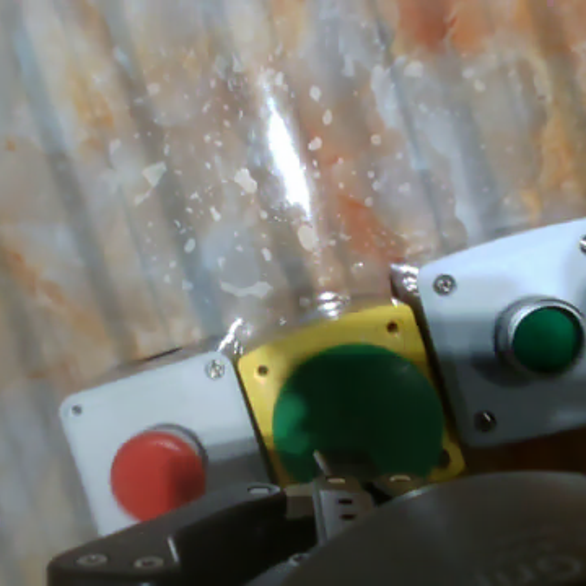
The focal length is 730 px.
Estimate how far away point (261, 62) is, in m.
0.34
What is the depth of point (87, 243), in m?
0.35
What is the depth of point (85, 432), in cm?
29.0
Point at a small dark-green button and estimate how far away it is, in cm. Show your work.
Location: (551, 332)
Edge pixels: (511, 341), (583, 341)
Size in pixels = 583 - 511 = 72 px
Physical size ≈ 2.4 cm
Depth = focal length * physical size / size in pixels = 730 * 2.4 / 72 = 24.3 cm
